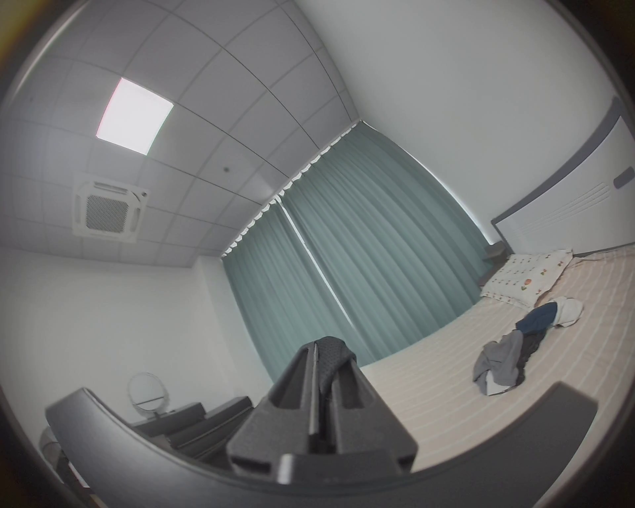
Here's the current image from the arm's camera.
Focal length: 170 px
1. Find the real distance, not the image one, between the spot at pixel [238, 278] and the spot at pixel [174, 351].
5.0 feet.
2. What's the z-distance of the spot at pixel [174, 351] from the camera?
5.6 feet.
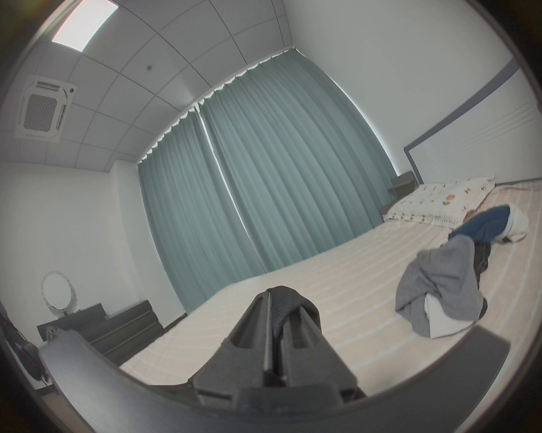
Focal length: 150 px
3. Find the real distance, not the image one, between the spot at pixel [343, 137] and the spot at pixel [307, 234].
3.5 feet.
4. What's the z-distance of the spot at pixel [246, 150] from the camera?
5.0 feet.
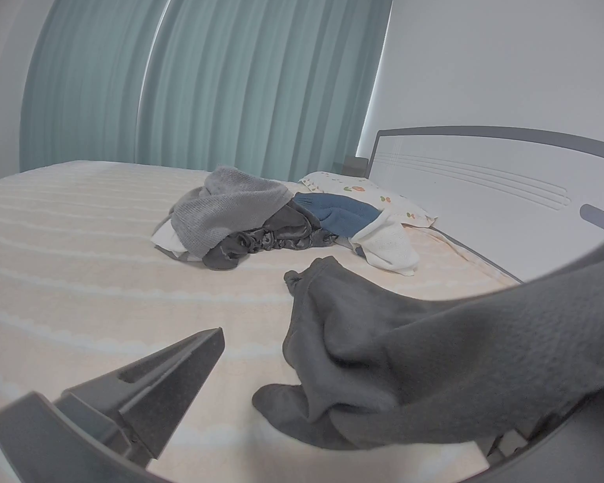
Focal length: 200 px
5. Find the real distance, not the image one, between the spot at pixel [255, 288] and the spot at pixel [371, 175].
3.9 feet.
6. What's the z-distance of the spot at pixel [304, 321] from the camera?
0.7 feet.
